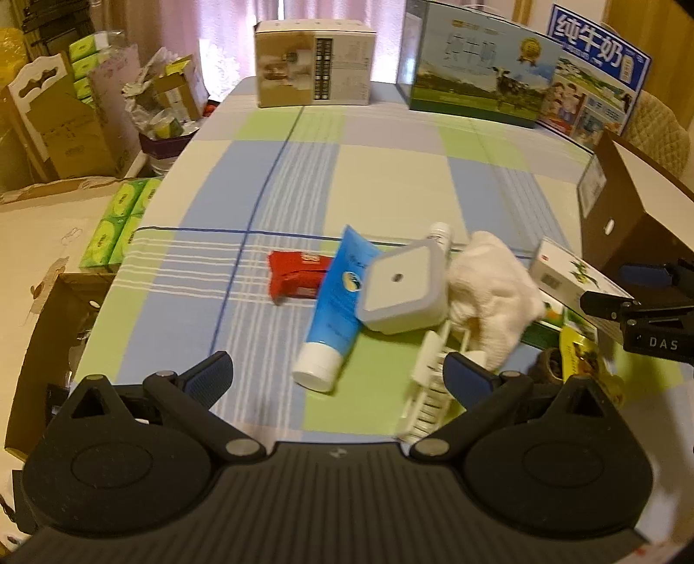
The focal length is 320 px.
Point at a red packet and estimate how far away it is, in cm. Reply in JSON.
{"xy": [295, 277], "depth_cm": 24.4}
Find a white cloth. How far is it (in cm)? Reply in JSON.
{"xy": [490, 290], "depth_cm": 18.7}
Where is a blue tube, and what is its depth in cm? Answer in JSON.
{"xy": [336, 303], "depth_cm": 23.1}
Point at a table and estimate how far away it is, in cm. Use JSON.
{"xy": [390, 182], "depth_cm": 35.7}
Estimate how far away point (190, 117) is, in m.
0.85
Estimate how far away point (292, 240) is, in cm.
29.5
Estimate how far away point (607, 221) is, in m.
0.26
